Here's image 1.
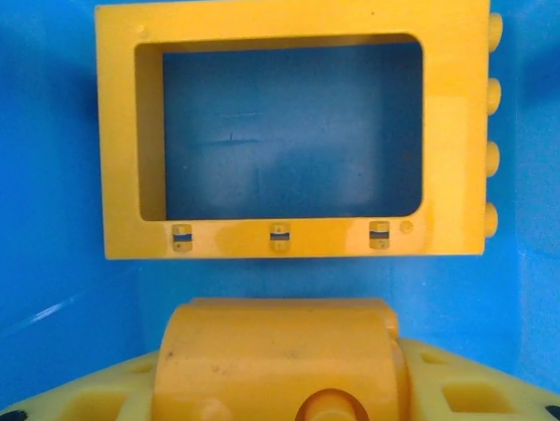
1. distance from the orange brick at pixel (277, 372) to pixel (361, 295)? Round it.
0.07 m
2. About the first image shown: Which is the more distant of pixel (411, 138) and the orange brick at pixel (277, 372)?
Pixel (411, 138)
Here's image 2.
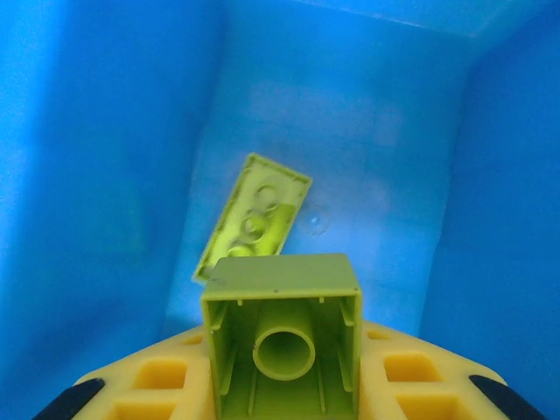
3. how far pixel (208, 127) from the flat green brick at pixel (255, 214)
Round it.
0.05 m
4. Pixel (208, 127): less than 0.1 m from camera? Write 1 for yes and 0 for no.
0
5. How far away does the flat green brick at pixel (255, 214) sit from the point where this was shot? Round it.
0.16 m
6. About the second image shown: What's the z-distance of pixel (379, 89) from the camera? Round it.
0.17 m
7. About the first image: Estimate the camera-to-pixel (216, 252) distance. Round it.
0.10 m
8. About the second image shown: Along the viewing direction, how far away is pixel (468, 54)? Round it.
0.17 m
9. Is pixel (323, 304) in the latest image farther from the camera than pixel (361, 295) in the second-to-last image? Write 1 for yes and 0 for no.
0
